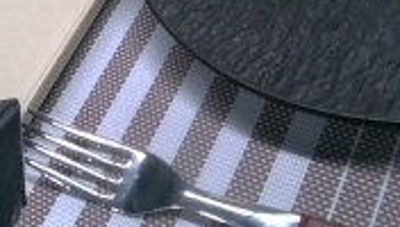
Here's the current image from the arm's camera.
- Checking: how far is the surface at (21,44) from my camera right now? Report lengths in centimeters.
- about 21.6 centimeters
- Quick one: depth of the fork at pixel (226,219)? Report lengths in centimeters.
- about 16.9 centimeters
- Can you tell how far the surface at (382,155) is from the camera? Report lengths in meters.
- about 0.174 meters
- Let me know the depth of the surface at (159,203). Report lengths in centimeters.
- about 17.4 centimeters
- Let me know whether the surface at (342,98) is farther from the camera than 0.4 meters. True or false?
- false
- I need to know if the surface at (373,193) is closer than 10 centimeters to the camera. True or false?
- false
